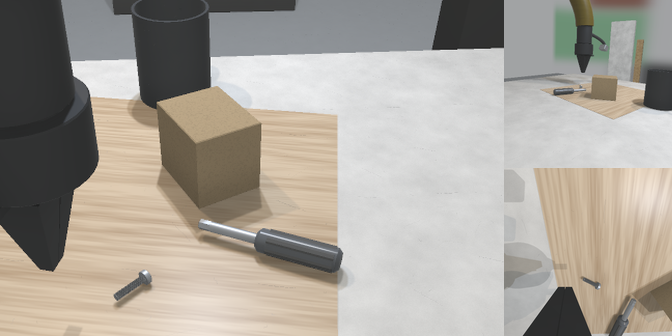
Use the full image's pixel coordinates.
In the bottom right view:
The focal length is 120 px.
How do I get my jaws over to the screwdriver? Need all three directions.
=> right: 100 millimeters / down: 119 millimeters / forward: 40 millimeters
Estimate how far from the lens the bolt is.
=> 196 millimeters
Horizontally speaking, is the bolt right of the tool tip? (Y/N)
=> Y
